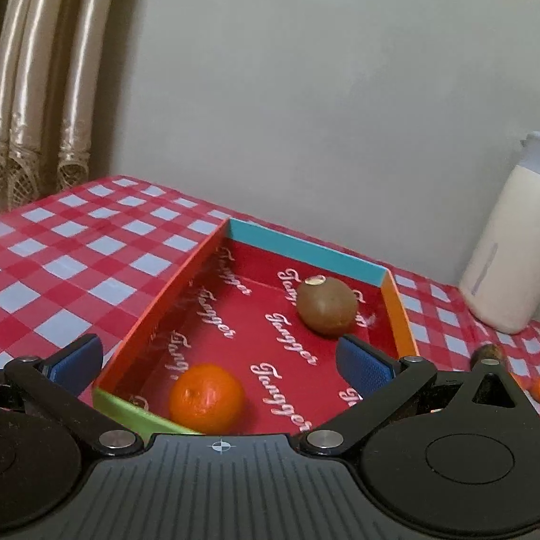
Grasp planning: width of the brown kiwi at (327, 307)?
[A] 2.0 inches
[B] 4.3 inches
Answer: A
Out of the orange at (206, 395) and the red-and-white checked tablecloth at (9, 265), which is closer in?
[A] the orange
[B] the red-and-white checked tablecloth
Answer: A
